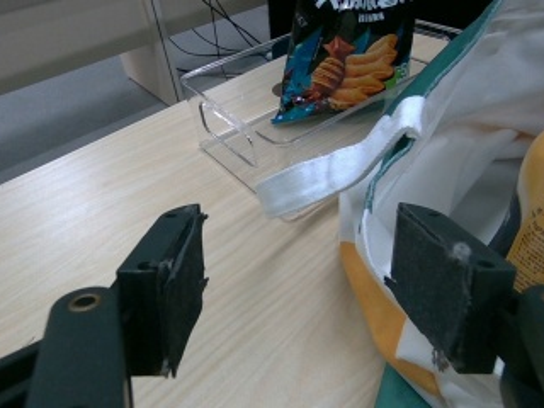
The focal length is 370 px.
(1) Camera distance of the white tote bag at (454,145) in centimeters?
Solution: The white tote bag at (454,145) sits about 31 centimeters away.
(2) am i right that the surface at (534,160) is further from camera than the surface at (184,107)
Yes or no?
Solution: no
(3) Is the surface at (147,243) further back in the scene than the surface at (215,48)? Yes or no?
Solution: no
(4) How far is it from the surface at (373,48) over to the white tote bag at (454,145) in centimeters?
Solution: Around 12 centimeters.
